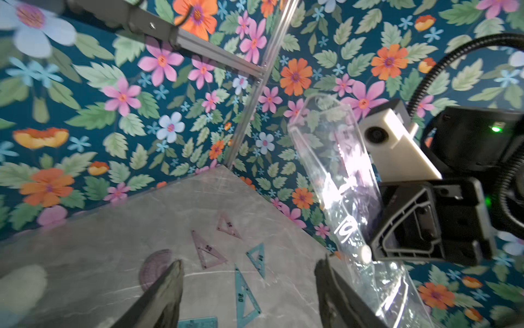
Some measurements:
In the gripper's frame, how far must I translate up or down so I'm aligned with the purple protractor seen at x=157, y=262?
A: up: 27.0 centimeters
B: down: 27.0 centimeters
B: down: 27.0 centimeters
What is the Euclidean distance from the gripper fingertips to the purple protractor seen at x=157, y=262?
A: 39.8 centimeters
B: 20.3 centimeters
A: 39.8 centimeters
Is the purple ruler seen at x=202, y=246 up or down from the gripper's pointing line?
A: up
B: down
B: down
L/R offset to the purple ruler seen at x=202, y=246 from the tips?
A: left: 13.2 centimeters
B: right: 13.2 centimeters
A: left: 13.2 centimeters
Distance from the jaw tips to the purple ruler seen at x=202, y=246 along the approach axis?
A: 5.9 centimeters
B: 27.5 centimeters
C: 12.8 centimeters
B: 27.5 centimeters
